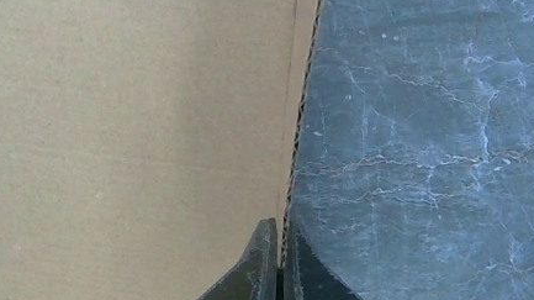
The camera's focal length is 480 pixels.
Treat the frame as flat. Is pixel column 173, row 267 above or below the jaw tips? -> Below.
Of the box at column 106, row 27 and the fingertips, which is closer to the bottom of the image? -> The fingertips.
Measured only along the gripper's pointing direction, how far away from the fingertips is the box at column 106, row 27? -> 12.8 centimeters.
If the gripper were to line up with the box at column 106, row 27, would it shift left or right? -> Left.
